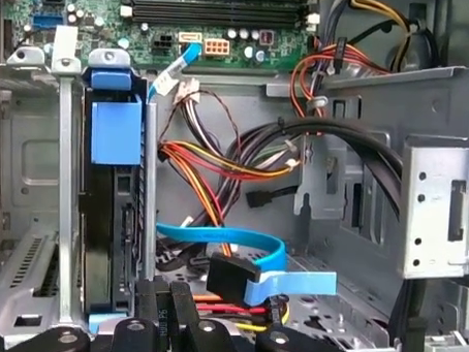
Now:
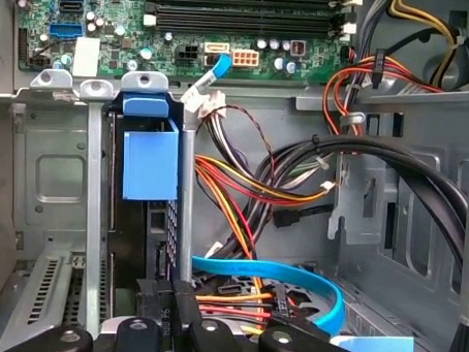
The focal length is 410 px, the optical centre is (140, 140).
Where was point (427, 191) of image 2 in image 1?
[377, 164]
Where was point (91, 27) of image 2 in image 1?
[72, 18]
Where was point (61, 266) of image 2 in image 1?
[44, 243]
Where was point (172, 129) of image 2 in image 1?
[136, 101]
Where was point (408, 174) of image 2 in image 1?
[362, 150]
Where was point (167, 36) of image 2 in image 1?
[144, 27]
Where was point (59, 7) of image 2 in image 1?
[42, 0]
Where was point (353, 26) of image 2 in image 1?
[317, 16]
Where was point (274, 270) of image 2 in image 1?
[237, 235]
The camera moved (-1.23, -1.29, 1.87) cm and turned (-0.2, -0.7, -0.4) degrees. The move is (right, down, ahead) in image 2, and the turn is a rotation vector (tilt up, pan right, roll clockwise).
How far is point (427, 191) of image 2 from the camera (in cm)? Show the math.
In image 1: (377, 164)
Lens distortion: small
With the camera's turn undone = (377, 164) rotated by (0.2, 0.7, 0.4) degrees = (384, 164)
Shift in x = 384 - 427 = -43 px
Pixels from centre = 384 - 140 = 244 px
Depth = (focal length * move right - pixels from centre * move ahead) / shift = (410 * (-1.23) - 244 * 1.87) / (-43) = (-504.3 - 456.28) / (-43) = -960.58 / (-43) = 22.3 cm
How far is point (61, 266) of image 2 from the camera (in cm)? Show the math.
In image 1: (44, 243)
Lens distortion: small
With the camera's turn undone = (44, 243) rotated by (0.2, 0.7, 0.4) degrees = (49, 241)
Shift in y = 241 - 266 = -25 px
Pixels from centre = 241 - 140 = 101 px
Depth = (focal length * move down - pixels from centre * move ahead) / shift = (410 * (-1.29) - 101 * 1.87) / (-25) = (-528.9 - 188.87) / (-25) = -717.77 / (-25) = 28.7 cm
